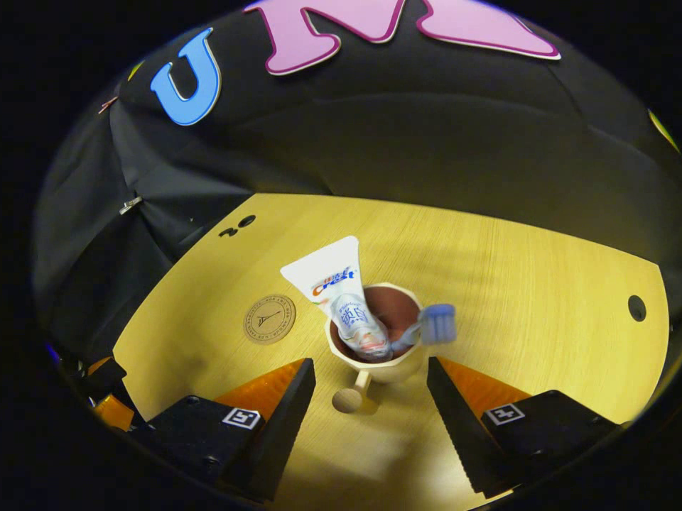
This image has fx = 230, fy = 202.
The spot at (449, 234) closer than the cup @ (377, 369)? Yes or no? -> No.
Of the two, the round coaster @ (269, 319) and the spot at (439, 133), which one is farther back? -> The round coaster @ (269, 319).
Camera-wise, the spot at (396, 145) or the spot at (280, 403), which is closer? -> The spot at (280, 403).
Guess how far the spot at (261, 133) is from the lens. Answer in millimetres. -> ~365 mm.
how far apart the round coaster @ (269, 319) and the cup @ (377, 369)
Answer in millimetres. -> ~220 mm.
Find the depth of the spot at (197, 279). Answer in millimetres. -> ~456 mm.
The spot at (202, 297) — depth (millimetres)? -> ~404 mm.
